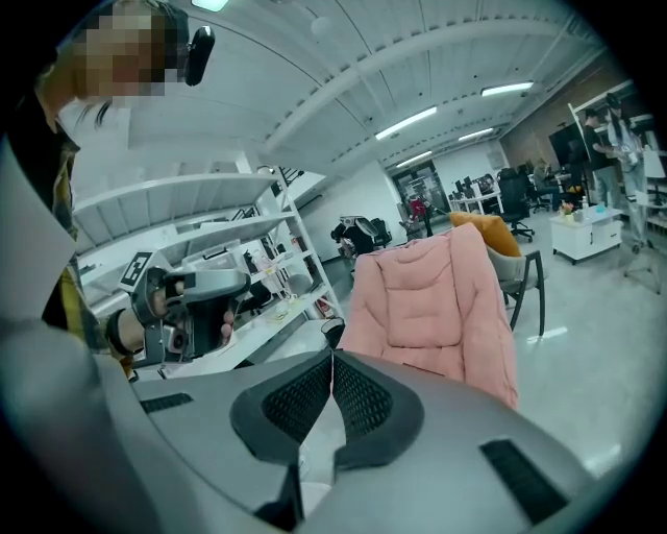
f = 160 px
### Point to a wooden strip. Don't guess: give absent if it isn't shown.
absent

